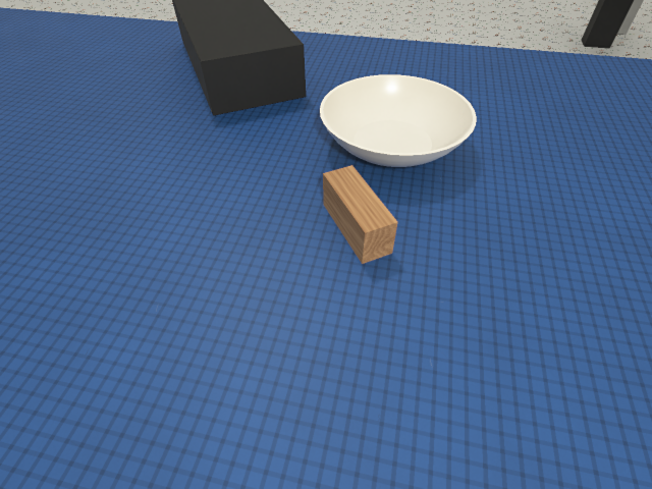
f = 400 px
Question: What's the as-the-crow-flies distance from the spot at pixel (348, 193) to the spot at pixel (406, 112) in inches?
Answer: 6.5

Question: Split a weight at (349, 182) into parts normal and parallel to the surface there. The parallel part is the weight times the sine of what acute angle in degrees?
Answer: 0

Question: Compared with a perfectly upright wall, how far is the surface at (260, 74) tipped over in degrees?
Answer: 0

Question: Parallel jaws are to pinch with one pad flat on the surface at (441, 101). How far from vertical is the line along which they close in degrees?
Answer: 57

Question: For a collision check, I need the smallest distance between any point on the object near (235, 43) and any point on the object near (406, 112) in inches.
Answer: 2.3

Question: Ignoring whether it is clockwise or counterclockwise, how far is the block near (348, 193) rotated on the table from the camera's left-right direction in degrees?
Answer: 66

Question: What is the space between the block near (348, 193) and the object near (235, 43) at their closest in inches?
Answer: 6.8

